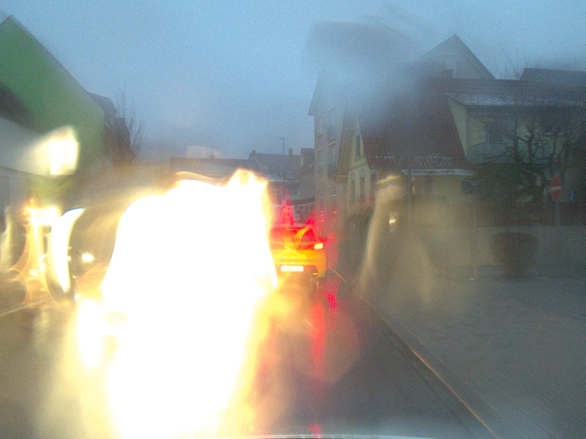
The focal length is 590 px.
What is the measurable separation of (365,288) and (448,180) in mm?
18409

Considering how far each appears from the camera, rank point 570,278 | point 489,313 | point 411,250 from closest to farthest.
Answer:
point 489,313 → point 570,278 → point 411,250

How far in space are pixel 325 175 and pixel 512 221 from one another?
99.1 ft

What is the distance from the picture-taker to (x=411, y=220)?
17.9 metres

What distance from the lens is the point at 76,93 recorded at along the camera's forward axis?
125ft

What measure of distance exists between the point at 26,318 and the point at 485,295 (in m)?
9.09

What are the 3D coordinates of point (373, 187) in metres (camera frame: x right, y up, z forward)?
(4.33, 1.64, 31.65)

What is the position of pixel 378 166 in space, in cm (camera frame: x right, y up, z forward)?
(427, 250, 2936)

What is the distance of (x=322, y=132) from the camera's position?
1924 inches

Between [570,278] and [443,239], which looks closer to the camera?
[570,278]

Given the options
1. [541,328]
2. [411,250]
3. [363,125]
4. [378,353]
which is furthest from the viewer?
[363,125]

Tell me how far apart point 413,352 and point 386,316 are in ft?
7.62

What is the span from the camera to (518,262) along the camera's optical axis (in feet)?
45.2

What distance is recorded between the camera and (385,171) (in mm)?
29631

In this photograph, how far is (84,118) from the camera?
125 feet

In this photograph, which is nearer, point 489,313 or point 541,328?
point 541,328

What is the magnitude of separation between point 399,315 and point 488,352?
2.69m

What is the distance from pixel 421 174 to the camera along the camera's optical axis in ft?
93.6

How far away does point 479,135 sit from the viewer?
30.4 meters

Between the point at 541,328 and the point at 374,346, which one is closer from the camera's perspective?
the point at 374,346

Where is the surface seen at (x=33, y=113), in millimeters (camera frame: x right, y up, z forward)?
(-16284, 6350, 37420)

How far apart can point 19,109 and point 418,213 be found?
28.8 m

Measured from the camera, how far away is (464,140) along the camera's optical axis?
30757 mm
